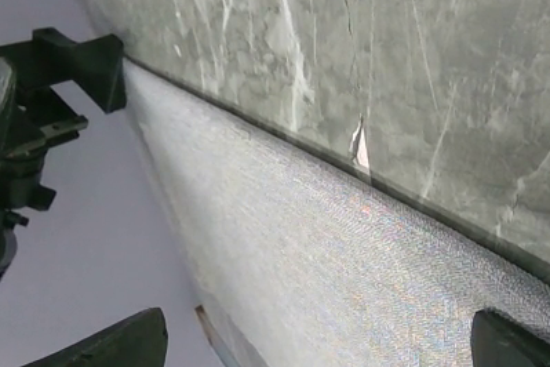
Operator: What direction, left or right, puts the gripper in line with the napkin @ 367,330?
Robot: right
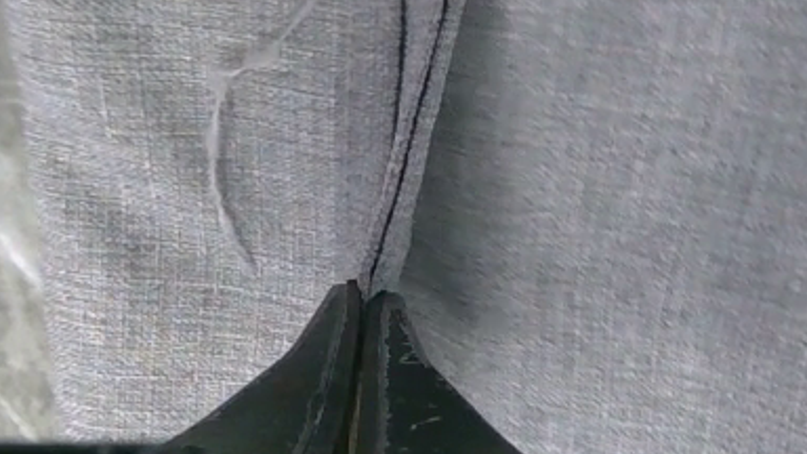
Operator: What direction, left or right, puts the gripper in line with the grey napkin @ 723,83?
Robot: right
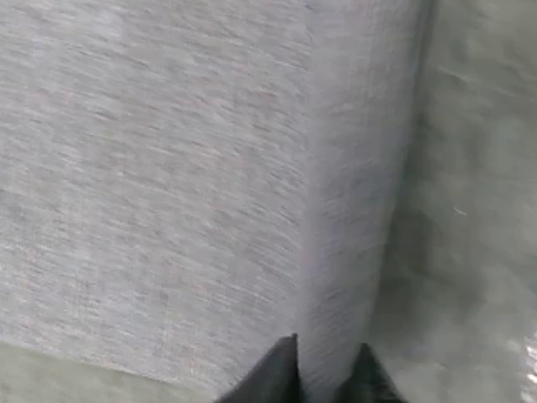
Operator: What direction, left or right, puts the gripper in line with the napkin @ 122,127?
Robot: left
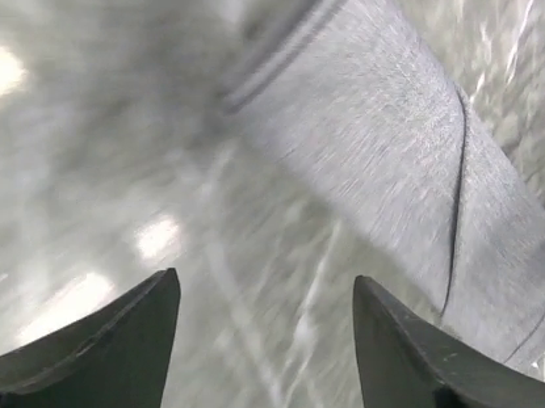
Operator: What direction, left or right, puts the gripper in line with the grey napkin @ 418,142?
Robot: right
